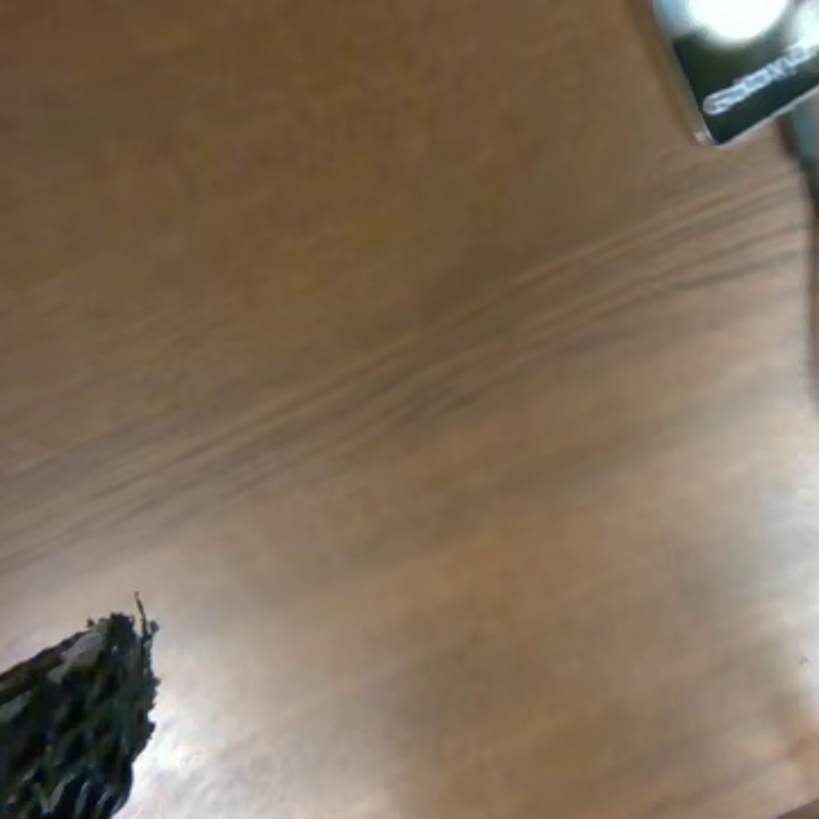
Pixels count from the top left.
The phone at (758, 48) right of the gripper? yes
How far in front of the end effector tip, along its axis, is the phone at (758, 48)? about 0.198 m
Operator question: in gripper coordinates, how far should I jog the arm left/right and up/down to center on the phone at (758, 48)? right 0.082 m, then up 0.073 m
